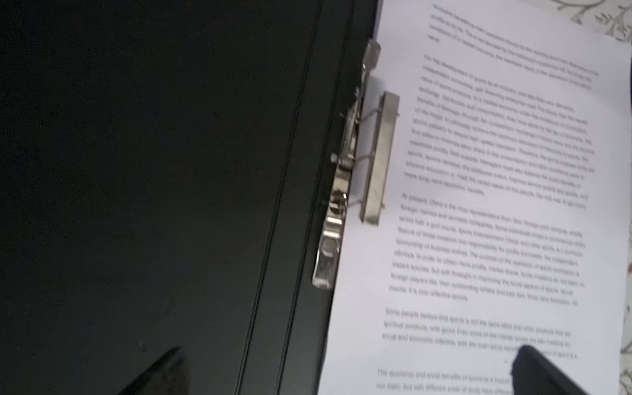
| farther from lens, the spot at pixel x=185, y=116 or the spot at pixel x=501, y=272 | The spot at pixel x=501, y=272. |
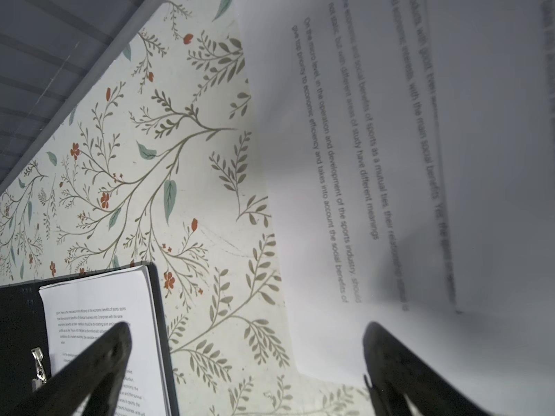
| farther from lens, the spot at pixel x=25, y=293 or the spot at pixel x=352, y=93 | The spot at pixel x=25, y=293. |
